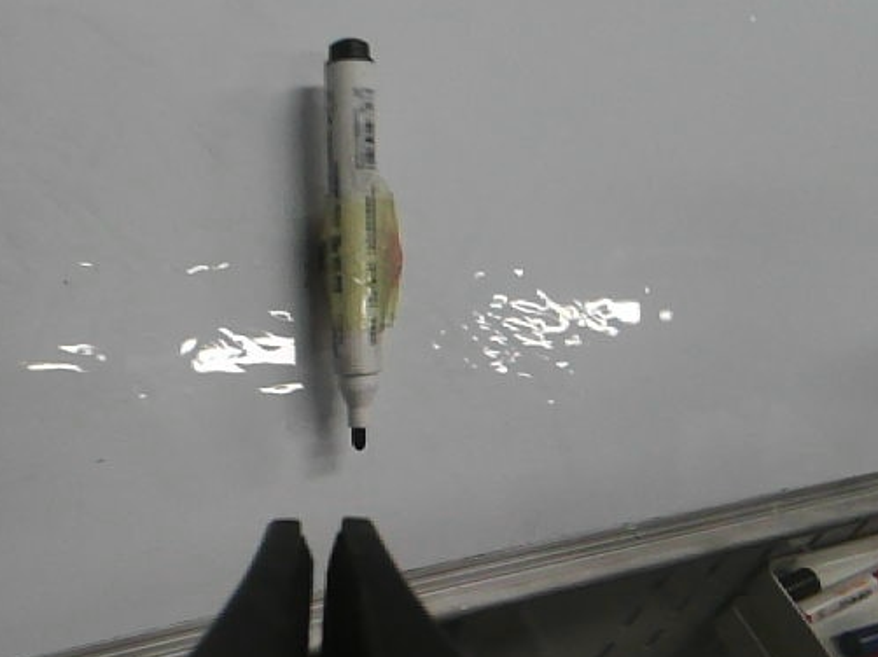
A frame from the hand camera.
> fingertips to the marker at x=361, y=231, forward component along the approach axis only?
168 millimeters
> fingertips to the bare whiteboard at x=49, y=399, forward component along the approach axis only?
142 millimeters
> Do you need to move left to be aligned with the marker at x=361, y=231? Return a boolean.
false
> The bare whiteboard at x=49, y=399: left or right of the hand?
left
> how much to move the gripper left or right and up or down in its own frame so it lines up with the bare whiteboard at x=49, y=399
left 81 millimeters, down 37 millimeters
